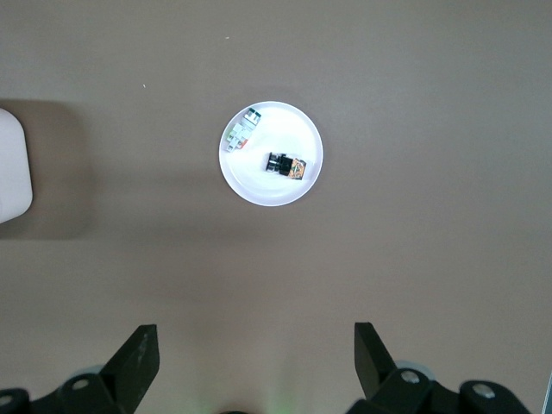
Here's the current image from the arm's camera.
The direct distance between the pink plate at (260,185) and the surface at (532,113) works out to 51 centimeters.
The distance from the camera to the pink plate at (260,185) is 62 centimeters.
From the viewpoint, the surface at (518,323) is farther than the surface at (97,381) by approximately 57 centimeters.
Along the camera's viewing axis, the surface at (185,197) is 62 centimeters out.
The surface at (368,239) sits 64 centimeters from the camera.
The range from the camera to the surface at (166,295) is 66 centimeters.
